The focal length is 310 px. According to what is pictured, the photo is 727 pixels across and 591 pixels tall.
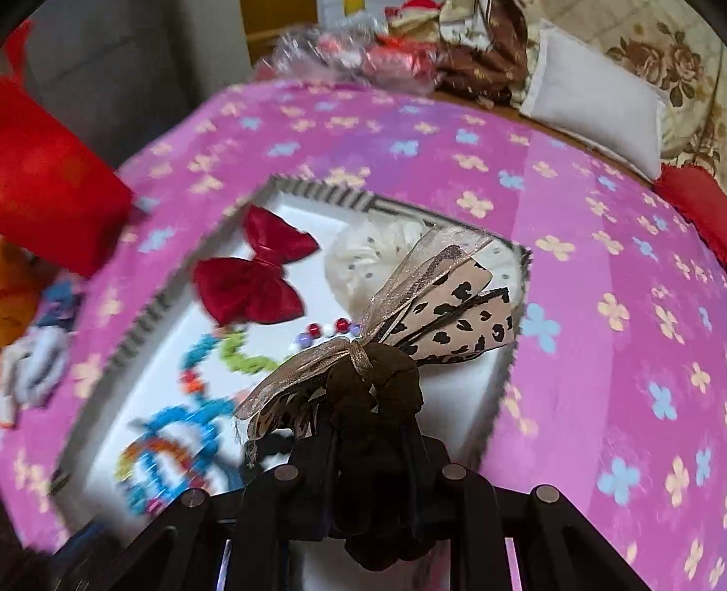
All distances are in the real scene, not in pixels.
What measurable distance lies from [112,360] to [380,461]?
0.193m

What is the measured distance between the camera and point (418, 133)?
0.391 metres

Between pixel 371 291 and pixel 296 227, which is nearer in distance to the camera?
pixel 371 291

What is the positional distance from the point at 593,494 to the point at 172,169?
0.594 meters

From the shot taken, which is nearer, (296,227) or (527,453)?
(527,453)

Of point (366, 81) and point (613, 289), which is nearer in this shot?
point (613, 289)

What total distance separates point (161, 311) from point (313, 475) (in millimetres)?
186

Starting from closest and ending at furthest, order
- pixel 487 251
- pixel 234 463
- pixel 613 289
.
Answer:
1. pixel 234 463
2. pixel 487 251
3. pixel 613 289

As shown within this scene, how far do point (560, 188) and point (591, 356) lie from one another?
24.4 centimetres

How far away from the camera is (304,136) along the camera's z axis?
1.297 ft

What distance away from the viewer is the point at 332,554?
12.0 centimetres

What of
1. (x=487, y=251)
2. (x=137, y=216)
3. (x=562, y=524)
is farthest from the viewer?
(x=137, y=216)

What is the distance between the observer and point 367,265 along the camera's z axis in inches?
7.71

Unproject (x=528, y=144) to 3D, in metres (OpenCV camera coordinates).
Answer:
(0.259, -0.249, 0.399)

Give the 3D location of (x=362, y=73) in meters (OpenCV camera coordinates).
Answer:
(-0.001, -0.543, 0.606)

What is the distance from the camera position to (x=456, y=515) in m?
0.055

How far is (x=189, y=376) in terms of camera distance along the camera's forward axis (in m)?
0.180

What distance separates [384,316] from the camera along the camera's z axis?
11.8 centimetres

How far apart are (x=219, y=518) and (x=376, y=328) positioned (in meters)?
0.085

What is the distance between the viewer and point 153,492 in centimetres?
13.1

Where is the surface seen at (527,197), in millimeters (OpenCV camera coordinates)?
(184, -117, 303)

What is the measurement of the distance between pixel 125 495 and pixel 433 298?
0.230 meters

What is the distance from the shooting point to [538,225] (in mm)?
273
